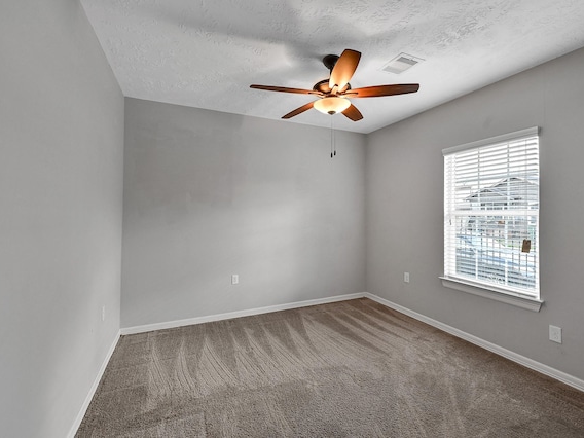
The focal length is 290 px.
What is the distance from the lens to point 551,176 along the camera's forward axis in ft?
7.88

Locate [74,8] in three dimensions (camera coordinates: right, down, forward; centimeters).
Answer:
(-129, -125, 179)

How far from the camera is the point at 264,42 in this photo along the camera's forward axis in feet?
7.50

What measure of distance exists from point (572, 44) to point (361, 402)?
312cm

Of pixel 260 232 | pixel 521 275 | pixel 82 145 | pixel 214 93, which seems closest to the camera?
pixel 82 145

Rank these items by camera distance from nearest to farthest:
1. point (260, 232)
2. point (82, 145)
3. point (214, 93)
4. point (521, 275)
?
point (82, 145), point (521, 275), point (214, 93), point (260, 232)

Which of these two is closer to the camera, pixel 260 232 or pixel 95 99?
pixel 95 99

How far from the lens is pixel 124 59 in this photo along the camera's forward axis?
257 cm

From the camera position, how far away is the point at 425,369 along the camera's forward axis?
2520 mm

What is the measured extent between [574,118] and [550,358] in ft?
6.44

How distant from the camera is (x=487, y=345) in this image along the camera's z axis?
287 cm

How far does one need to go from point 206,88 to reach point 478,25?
2474mm

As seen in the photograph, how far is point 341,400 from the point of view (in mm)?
2131

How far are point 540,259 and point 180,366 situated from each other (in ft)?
10.8

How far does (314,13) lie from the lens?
1.95 m

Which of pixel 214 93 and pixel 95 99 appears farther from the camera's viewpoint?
pixel 214 93

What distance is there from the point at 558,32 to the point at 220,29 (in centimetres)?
242

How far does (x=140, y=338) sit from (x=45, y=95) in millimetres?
2643

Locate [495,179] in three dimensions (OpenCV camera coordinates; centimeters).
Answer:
(201, -39, 285)

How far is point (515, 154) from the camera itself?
267 cm

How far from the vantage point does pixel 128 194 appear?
3.36m

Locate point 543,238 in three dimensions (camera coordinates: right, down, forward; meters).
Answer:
(2.16, 0.16, 2.45)

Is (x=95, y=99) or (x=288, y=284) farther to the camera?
(x=288, y=284)
